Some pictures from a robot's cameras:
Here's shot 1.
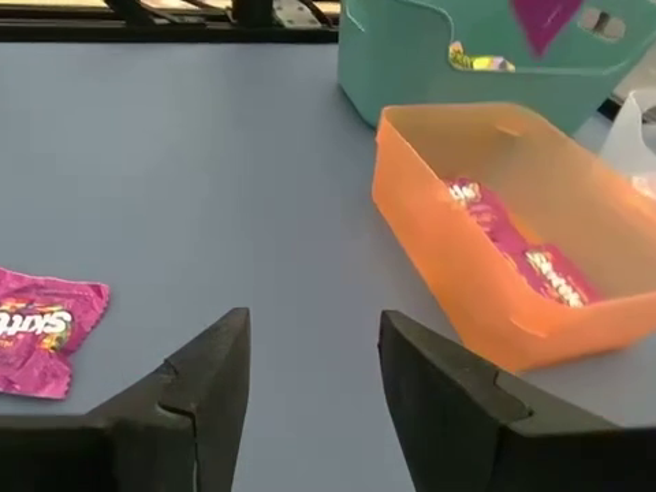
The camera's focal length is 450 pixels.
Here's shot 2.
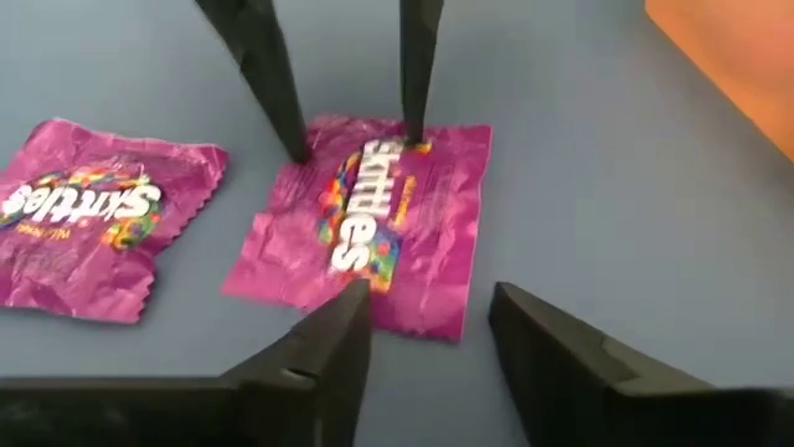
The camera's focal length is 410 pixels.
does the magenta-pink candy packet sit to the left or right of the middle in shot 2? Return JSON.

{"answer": "left"}

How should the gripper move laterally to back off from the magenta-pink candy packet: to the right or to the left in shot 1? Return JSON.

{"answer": "right"}

